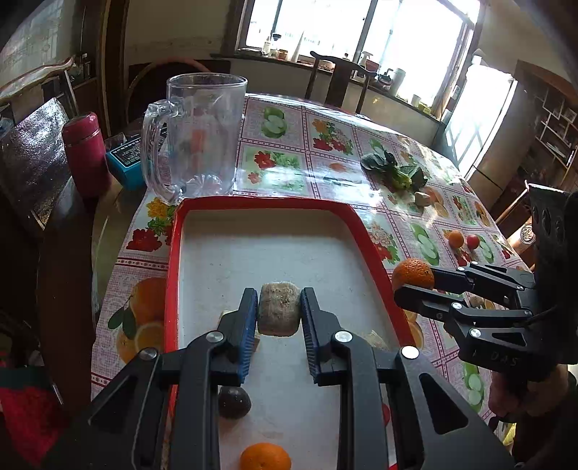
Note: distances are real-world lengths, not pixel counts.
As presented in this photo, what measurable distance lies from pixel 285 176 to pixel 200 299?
0.23 metres

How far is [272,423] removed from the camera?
0.13 metres

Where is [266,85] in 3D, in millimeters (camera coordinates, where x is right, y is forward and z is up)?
(-80, 1277, 1039)

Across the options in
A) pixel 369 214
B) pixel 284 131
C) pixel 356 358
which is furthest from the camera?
pixel 284 131

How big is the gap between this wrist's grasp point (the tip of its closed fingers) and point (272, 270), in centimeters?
9.0

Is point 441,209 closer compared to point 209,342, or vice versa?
point 209,342

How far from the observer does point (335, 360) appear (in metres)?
0.07

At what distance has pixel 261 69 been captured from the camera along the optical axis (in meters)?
1.20

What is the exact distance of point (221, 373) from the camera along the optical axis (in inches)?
2.58

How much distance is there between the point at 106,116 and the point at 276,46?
4.290ft

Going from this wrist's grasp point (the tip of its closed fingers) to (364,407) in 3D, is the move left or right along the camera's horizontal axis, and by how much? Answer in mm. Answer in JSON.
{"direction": "right", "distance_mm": 24}

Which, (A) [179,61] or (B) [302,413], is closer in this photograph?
(B) [302,413]

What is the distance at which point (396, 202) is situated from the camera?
0.37 m

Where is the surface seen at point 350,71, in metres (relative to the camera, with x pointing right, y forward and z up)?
(0.482, 1.110, 1.087)

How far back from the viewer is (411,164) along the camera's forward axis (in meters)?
0.47

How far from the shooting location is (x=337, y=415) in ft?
0.45

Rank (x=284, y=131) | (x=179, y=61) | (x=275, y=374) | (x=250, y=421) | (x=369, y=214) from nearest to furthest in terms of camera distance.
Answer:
(x=250, y=421) → (x=275, y=374) → (x=369, y=214) → (x=284, y=131) → (x=179, y=61)

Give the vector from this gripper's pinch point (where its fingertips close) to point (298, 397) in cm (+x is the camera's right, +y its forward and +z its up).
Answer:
(1.7, 1.5, -9.5)

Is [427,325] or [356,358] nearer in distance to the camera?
[356,358]

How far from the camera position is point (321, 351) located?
0.07 metres

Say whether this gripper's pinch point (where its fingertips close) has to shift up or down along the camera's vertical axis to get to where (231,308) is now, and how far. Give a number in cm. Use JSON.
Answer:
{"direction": "down", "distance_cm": 2.8}

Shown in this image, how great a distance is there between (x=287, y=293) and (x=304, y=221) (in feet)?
0.53

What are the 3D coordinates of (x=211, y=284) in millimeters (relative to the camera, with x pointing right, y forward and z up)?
(-61, 196, -44)

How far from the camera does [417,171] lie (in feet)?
1.36

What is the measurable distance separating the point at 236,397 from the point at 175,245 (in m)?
0.14

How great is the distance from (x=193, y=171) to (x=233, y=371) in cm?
20.4

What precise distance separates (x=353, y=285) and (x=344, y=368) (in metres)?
0.17
